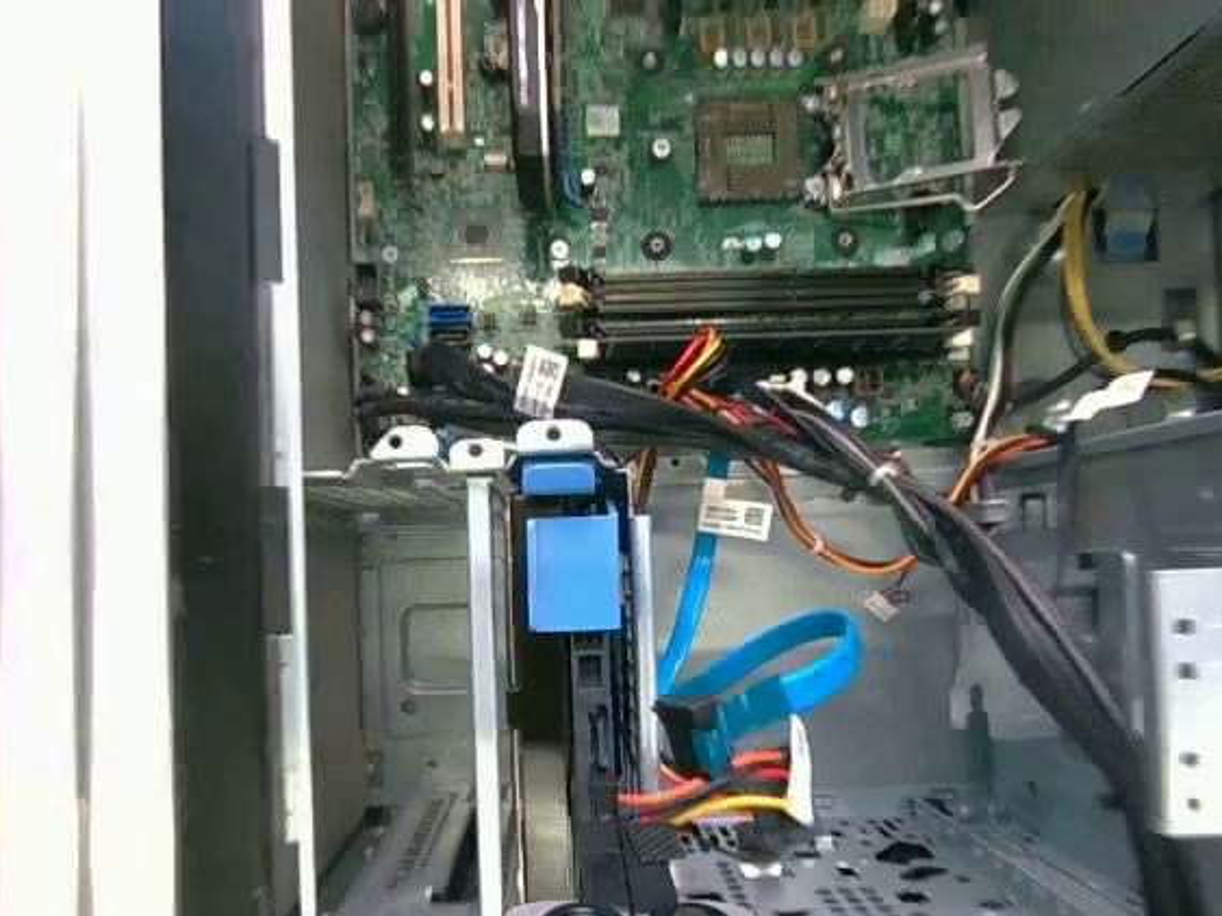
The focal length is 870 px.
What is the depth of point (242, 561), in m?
0.180
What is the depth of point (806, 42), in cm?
34.0
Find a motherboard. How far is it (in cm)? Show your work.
Position in the image: (597, 179)
Endpoints: (354, 221), (966, 221)
Apparent span = 966 − 354 = 612 px
Real span ≈ 24.2 cm
Depth = focal length × real span ÷ apparent span = 870 × 24.2 ÷ 612 = 34.4 cm
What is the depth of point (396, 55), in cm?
33.9
